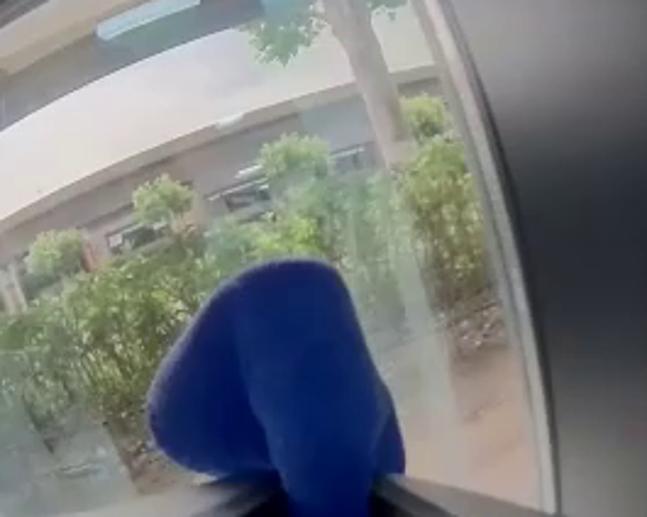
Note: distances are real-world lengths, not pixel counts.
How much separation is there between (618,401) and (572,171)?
0.10m

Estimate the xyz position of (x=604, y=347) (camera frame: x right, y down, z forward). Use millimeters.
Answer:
(119, 36, 131)

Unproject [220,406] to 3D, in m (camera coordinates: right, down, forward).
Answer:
(-0.030, 0.042, 0.099)

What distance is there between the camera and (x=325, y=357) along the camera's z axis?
93 mm

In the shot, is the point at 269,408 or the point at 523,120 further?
the point at 523,120

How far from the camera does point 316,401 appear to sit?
88mm

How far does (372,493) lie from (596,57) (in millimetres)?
149

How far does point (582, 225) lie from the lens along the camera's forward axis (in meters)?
0.13

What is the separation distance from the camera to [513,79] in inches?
5.27

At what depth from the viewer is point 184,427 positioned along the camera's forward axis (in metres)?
0.10

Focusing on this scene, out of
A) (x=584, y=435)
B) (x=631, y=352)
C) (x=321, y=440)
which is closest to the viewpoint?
(x=321, y=440)

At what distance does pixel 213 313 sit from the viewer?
101 mm

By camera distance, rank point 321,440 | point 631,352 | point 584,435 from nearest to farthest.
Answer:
1. point 321,440
2. point 631,352
3. point 584,435

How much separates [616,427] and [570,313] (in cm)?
5.9

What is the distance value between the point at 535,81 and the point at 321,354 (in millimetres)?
129

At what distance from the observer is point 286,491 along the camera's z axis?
0.273 feet

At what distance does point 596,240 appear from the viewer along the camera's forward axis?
0.404 ft

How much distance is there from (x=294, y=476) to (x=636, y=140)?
0.471 ft

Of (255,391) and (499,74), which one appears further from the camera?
(499,74)

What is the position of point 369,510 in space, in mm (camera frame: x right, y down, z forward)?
(11, 63, 80)

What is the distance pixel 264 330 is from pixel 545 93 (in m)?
0.13

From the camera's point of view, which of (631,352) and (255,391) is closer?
(255,391)

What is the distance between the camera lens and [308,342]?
0.09 m
